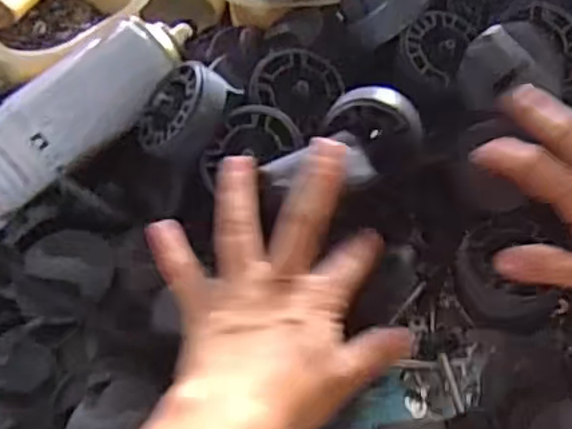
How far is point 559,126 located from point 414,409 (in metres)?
0.183

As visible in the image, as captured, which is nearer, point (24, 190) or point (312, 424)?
point (312, 424)

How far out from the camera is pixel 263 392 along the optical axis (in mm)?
343

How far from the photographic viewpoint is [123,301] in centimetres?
45.1

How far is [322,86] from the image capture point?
51.1cm

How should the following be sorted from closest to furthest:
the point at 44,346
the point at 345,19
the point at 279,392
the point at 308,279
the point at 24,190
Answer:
the point at 279,392, the point at 308,279, the point at 44,346, the point at 24,190, the point at 345,19

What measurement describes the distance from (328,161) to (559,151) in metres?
0.135

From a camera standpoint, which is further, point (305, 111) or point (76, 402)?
point (305, 111)

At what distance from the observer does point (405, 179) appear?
481 millimetres

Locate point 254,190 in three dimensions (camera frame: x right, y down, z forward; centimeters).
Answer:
(-1.7, -1.4, 43.0)

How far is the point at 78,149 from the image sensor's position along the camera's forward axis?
1.617 feet

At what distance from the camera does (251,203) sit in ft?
1.397

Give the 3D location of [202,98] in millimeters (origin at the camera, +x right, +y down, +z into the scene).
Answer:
(-51, -73, 467)

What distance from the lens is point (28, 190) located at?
48.7 cm

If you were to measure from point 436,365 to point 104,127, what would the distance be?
258 millimetres

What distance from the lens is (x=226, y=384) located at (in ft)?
1.124

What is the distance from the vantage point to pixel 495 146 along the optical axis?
0.440 m

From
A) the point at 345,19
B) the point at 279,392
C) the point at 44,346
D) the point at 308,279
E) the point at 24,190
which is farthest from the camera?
the point at 345,19

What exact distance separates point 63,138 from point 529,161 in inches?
11.46

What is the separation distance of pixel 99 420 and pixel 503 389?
0.697 feet

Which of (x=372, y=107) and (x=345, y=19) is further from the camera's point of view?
(x=345, y=19)

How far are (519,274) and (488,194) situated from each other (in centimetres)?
6.4

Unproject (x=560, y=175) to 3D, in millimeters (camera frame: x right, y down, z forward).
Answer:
(158, -22, 418)
